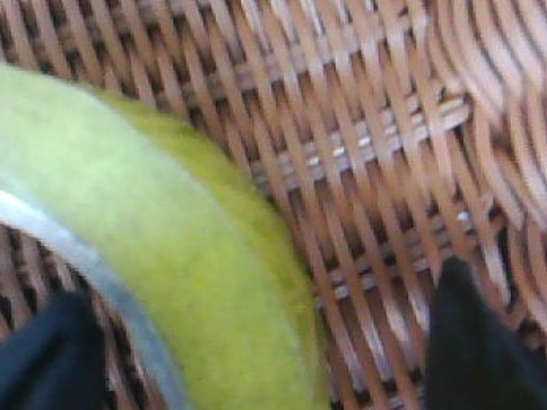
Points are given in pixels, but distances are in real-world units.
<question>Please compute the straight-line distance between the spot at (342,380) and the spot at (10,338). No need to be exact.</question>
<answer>3 in</answer>
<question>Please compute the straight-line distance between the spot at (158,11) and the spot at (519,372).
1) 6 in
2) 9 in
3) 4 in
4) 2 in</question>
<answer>3)</answer>
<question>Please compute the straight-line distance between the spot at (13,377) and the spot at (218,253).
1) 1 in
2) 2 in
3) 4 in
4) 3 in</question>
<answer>1)</answer>
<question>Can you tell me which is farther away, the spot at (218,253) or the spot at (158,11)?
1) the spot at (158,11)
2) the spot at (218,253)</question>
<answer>1)</answer>
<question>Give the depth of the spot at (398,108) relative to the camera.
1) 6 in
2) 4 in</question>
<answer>1)</answer>
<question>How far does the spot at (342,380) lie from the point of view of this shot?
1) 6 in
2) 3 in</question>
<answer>1)</answer>
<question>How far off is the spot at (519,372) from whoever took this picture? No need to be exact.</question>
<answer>4 in</answer>
